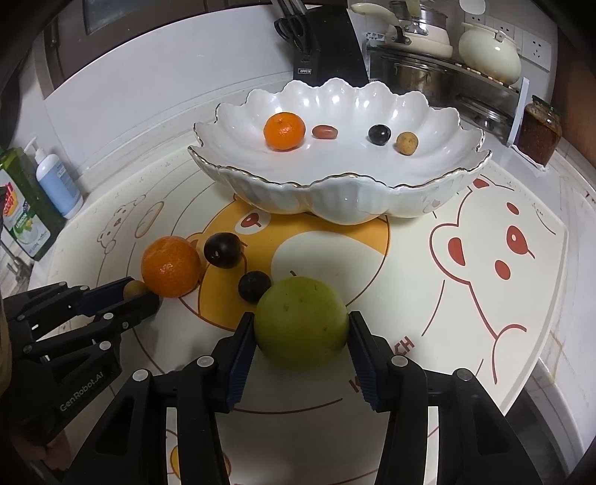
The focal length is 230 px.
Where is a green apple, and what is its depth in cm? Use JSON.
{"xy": [301, 321], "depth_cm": 9.3}
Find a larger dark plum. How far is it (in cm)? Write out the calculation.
Pixel: (224, 250)
Opposite edges: (222, 268), (224, 232)
Size in pixels = √((224 − 222)² + (268 − 232)²) = 36 px
Physical size ≈ 2.5 cm
Depth = focal length × physical size ÷ size in pixels = 230 × 2.5 ÷ 36 = 16.0 cm
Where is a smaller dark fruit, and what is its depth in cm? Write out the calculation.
Pixel: (254, 285)
Opposite edges: (242, 299), (263, 272)
Size in pixels = √((263 − 242)² + (299 − 272)²) = 34 px
Physical size ≈ 2.2 cm
Depth = focal length × physical size ÷ size in pixels = 230 × 2.2 ÷ 34 = 14.9 cm
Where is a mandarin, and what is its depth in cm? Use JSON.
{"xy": [284, 131], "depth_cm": 22.2}
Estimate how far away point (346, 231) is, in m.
0.177
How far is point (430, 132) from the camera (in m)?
0.215
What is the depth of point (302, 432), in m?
0.097
